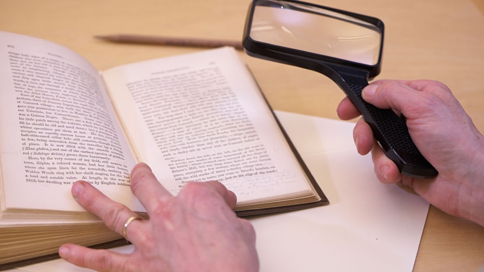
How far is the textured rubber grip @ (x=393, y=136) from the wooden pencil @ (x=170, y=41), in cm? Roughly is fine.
26 centimeters.
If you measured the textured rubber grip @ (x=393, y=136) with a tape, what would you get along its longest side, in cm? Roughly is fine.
9 centimeters.
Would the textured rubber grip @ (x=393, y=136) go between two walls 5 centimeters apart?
Yes.
